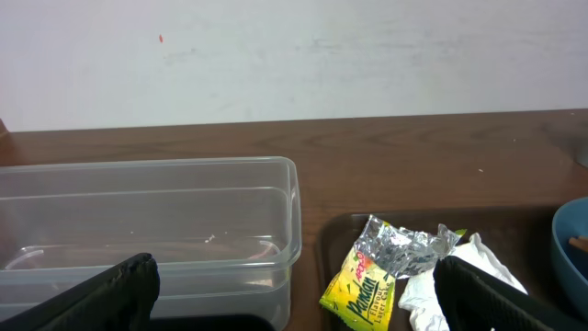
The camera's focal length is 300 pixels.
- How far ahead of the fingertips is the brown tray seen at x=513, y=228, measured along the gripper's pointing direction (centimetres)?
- 19.4 centimetres
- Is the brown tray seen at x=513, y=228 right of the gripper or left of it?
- right
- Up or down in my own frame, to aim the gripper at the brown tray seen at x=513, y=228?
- down
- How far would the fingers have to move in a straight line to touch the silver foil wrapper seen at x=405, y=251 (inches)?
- 8.9 inches
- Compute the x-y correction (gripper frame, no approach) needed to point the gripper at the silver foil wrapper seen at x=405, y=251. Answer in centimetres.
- 10.7 centimetres to the right and 12.9 centimetres down
